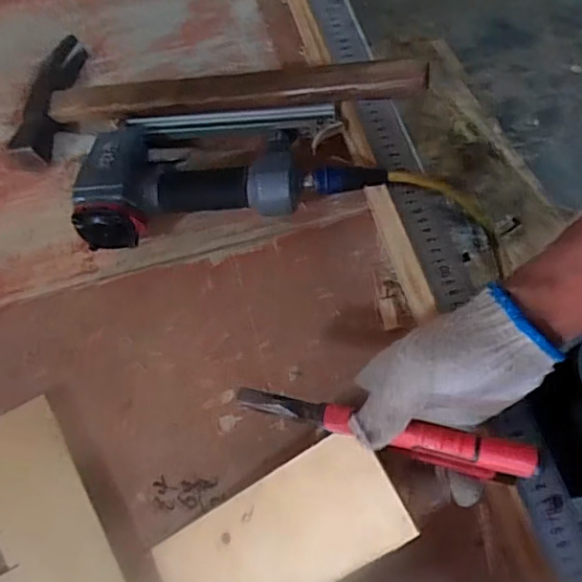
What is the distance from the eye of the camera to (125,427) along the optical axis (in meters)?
0.46

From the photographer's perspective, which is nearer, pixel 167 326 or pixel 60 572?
pixel 60 572

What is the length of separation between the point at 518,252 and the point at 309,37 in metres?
0.84

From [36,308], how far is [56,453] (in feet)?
0.45

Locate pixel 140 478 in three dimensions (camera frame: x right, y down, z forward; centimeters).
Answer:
(-12.0, 15.0, 44.5)

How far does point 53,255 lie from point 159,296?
0.12 meters

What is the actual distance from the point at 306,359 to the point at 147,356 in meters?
0.14

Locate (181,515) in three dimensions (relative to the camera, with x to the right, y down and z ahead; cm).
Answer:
(-8.5, 17.5, 43.3)

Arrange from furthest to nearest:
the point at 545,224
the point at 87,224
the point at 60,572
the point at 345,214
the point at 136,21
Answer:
the point at 545,224, the point at 136,21, the point at 345,214, the point at 87,224, the point at 60,572

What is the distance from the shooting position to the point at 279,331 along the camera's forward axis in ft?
1.63

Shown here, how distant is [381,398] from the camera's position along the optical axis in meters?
0.32

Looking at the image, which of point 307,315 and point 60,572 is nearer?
point 60,572

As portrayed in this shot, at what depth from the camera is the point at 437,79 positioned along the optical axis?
1459mm

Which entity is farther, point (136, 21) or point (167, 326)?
point (136, 21)

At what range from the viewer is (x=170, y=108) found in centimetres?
53.1

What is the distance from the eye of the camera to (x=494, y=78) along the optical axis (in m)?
1.55

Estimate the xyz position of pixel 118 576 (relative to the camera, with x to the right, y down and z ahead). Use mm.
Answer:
(-129, 214, 416)

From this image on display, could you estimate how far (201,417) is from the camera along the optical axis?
0.47 metres

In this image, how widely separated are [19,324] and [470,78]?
4.669ft

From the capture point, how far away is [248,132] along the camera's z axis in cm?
54.5

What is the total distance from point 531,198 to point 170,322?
1.11 m

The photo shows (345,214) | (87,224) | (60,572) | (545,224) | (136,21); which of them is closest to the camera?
(60,572)

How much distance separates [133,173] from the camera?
1.628 ft
